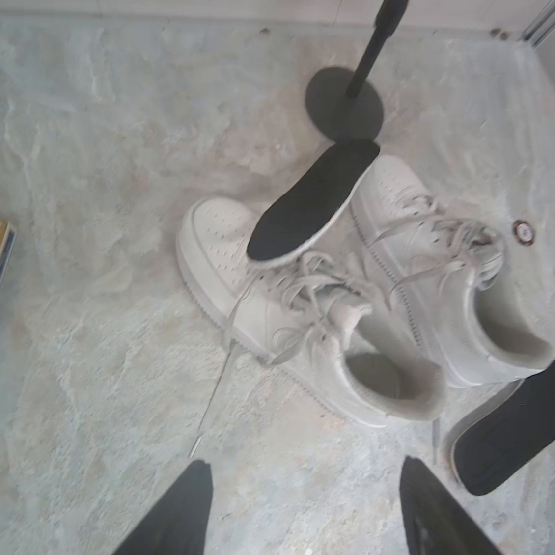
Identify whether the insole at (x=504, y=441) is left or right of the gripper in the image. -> right
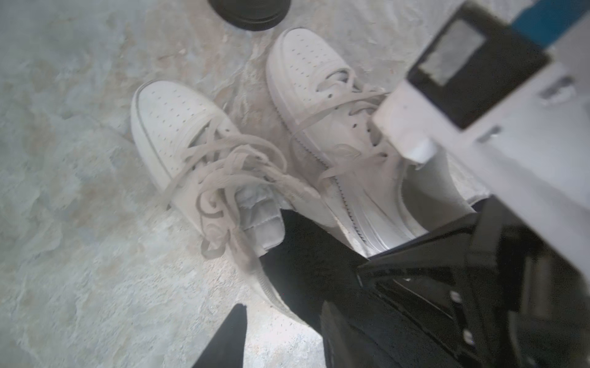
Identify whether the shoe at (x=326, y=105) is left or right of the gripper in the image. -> right
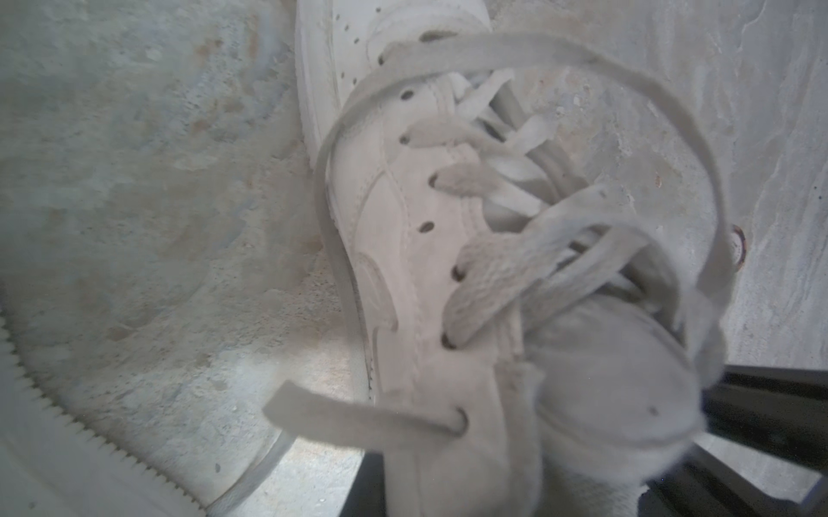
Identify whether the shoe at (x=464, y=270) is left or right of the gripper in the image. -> right
